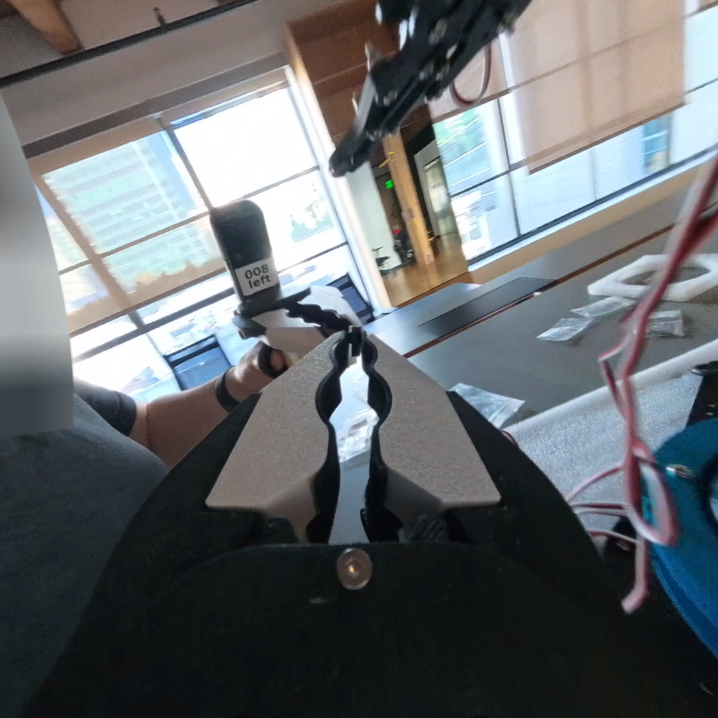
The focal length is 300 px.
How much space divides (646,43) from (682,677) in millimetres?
5778

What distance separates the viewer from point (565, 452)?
243 mm

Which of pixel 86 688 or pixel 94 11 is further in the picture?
pixel 94 11

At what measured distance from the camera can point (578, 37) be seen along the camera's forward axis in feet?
10.469

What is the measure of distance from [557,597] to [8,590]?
25.3cm

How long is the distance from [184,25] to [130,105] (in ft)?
2.579

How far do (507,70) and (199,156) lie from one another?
10.677 feet

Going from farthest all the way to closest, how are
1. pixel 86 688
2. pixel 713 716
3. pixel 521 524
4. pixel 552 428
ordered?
pixel 552 428, pixel 713 716, pixel 521 524, pixel 86 688

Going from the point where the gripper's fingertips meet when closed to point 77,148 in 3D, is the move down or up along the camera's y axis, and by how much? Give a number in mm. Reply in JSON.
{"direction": "up", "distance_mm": 1785}

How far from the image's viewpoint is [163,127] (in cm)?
263.6

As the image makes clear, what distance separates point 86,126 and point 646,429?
3814 mm

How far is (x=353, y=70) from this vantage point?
8.138 ft

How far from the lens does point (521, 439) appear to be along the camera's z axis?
0.270 m

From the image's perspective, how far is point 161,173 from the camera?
9.301ft

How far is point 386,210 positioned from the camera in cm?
299.0

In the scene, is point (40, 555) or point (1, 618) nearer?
point (1, 618)

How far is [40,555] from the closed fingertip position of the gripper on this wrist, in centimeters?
22.2

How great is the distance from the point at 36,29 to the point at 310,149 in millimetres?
2041

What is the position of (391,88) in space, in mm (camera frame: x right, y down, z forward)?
(12, -99, 110)

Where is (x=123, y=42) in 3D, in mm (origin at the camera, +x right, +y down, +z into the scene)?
(-1621, -2183, 2075)

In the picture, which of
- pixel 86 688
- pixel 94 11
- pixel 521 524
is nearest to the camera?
pixel 86 688

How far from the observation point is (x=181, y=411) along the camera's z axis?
0.361m

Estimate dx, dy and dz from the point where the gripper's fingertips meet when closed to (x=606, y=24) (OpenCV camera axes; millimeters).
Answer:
(2647, -3554, 3063)

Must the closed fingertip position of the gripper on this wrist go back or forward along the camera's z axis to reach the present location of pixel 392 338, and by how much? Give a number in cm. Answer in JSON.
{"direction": "forward", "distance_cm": 47.5}

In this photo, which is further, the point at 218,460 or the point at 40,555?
the point at 40,555

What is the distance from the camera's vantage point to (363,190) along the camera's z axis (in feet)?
9.107

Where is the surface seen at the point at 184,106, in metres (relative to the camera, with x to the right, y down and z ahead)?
(-1.502, -2.171, 2.593)
